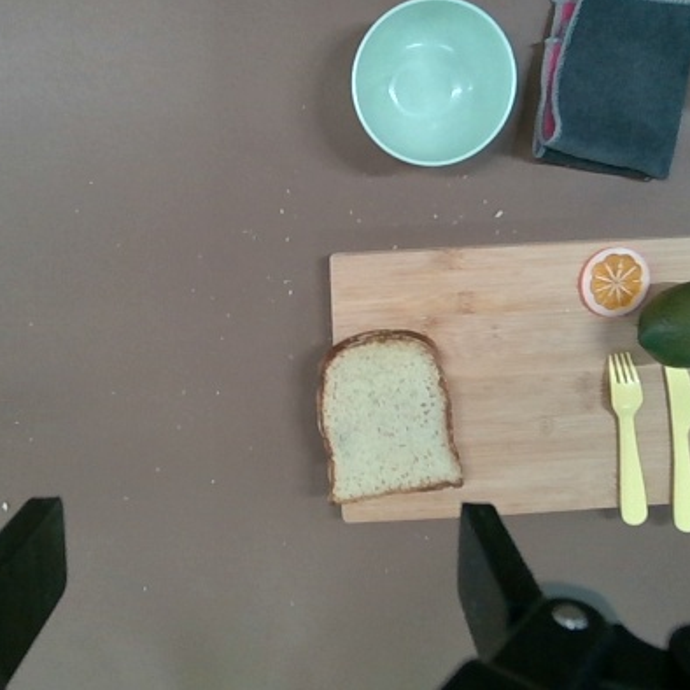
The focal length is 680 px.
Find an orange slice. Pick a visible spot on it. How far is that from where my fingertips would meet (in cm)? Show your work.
Where the fingertips would meet: at (268, 519), depth ≈ 16.4 cm
Orange slice: at (613, 277), depth ≈ 55.1 cm
Forward = object depth - fingertip depth = 55.1 - 16.4 = 38.7 cm
Right of the fingertips ≈ 25.6 cm
Down from the fingertips ≈ -5.6 cm
Distance = sqrt(forward^2 + right^2 + down^2) = sqrt(38.7^2 + 25.6^2 + (-5.6)^2) = 46.7 cm
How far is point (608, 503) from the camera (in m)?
0.590
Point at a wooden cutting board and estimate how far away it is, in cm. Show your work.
Position in the image: (524, 349)
Edges: (528, 246), (541, 510)
Size in the image = sqrt((541 - 528)^2 + (510 - 246)^2) = 264 px
Actual size ≈ 23.5 cm
Distance = focal length * actual size / size in the image = 680 * 23.5 / 264 = 60.5 cm
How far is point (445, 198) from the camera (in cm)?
55.7
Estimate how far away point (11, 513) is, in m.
0.601
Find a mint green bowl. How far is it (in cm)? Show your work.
Position in the image: (435, 77)
Edges: (352, 81), (515, 81)
Size in the image = 515 - 352 = 163 px
Actual size ≈ 11.8 cm
Distance = focal length * actual size / size in the image = 680 * 11.8 / 163 = 49.2 cm
